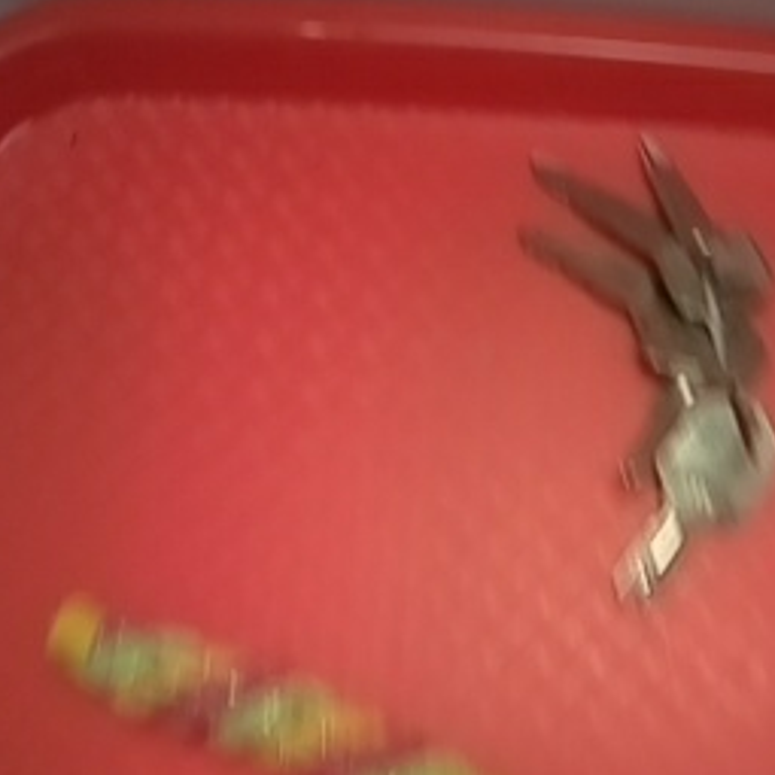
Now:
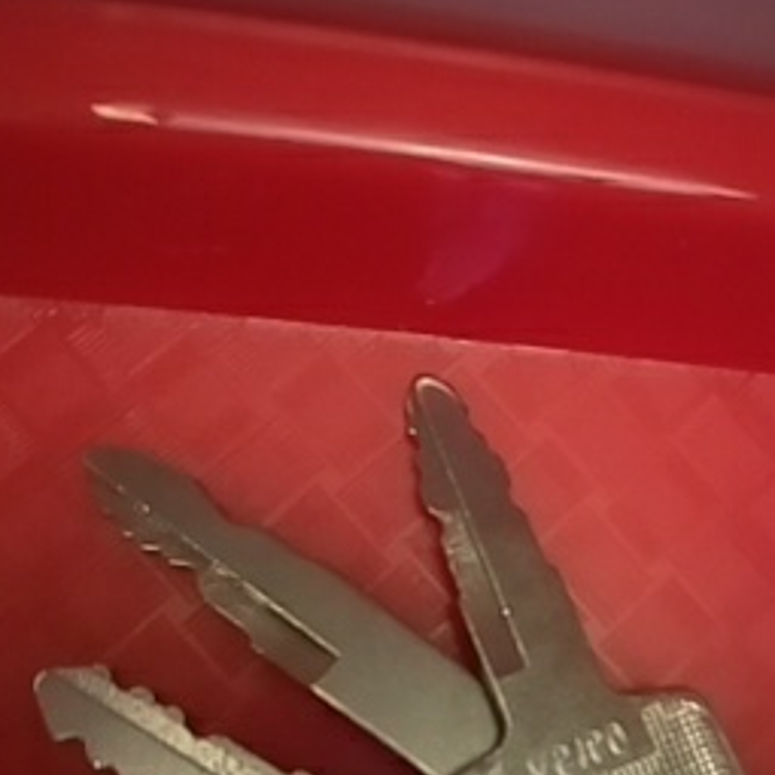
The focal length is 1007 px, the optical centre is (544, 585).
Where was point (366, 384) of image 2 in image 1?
[607, 139]
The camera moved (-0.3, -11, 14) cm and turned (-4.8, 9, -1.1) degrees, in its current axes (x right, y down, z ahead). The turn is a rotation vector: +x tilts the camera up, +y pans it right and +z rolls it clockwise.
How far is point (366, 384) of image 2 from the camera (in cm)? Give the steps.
Same point in image 1: (607, 139)
Lens distortion: small
Corrected for the turn = (607, 139) rotated by (4.8, -9, 1.1) degrees = (457, 33)
Disparity in y = 33 − 384 = -351 px
Pixels from centre = 33 − 585 = -552 px
Depth = (focal length × move down − pixels from centre × move ahead) ÷ disparity = (1007 × (-11) − (-552) × 14) ÷ (-351) = (-11077 − (-7728)) ÷ (-351) = -3349 ÷ (-351) = 9.5 cm
